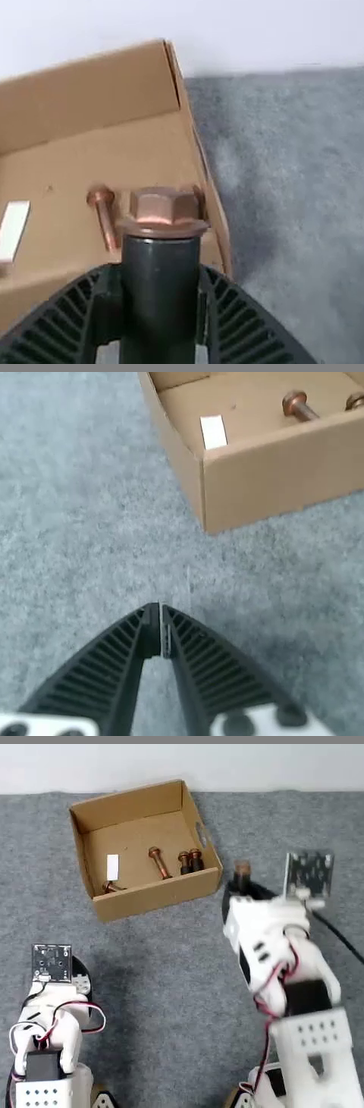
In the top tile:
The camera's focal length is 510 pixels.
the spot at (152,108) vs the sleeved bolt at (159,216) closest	the sleeved bolt at (159,216)
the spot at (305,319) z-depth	0.297 m
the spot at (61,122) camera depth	0.426 m
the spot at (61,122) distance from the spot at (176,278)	0.332 m
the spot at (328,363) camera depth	0.278 m
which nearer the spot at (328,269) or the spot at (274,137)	the spot at (328,269)
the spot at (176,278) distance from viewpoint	0.118 m
